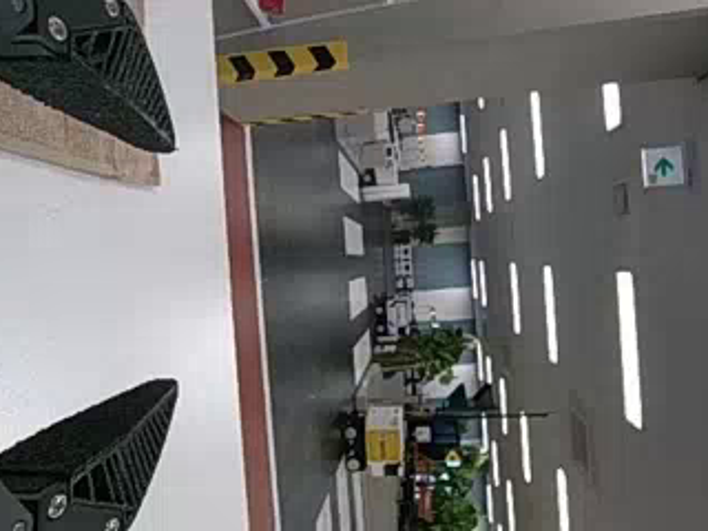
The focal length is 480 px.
<question>What distance is there between the spot at (297, 257) and the towel at (63, 138) (feet)? Number only.</question>
<answer>12.8</answer>
<question>Please determine how far apart the spot at (324, 421) and the spot at (58, 326) are. [feet] Number only.</question>
<answer>15.4</answer>
<question>Checking: how far is the spot at (58, 326) from my camera right now (feet)? Number only.</question>
<answer>1.2</answer>
<question>Determine whether the towel at (63, 138) is positioned at a distance of less than 0.9 ft from the camera.</question>
<answer>no</answer>
<question>At what distance from the camera does the spot at (569, 390) appear (feet)? Number only.</question>
<answer>18.8</answer>
